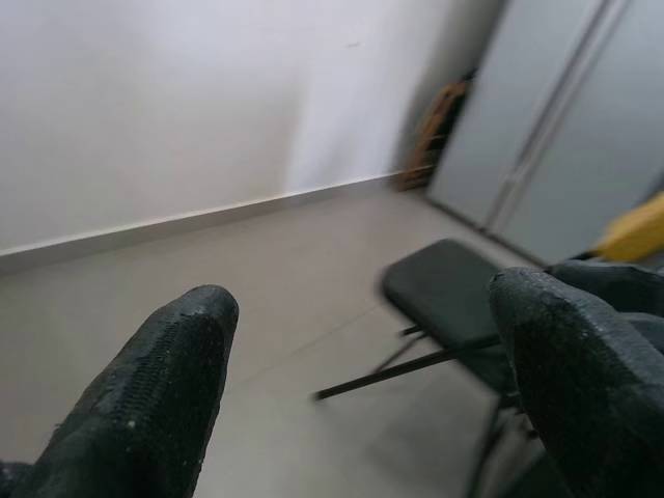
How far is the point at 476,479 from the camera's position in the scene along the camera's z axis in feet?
2.604

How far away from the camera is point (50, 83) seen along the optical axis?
0.914 metres

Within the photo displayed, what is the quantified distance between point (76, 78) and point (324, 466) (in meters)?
1.008

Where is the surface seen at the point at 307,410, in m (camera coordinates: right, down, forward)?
(-0.064, 0.374, 0.973)

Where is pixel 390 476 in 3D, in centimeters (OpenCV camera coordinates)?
(11.7, 48.6, 89.4)

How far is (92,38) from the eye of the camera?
92.2cm

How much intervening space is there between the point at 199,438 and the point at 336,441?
94.6cm

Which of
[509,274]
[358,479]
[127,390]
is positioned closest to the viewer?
[127,390]

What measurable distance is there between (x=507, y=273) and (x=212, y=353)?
7.2cm

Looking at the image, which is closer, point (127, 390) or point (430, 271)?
point (127, 390)

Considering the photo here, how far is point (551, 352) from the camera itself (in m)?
0.072

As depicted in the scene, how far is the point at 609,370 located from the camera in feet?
0.207

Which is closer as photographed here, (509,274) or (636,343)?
(636,343)

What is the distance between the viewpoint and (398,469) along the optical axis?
913mm

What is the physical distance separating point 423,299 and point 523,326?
2.653 feet

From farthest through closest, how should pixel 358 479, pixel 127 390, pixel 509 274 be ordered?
pixel 358 479
pixel 509 274
pixel 127 390

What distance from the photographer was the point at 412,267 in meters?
0.931

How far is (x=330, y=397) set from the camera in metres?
1.019

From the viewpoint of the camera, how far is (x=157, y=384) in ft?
0.213

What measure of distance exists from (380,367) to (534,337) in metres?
1.085

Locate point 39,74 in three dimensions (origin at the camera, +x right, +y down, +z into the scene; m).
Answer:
(-0.629, -0.371, 0.894)

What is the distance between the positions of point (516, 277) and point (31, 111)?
112.6cm

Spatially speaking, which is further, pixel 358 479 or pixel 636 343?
pixel 358 479
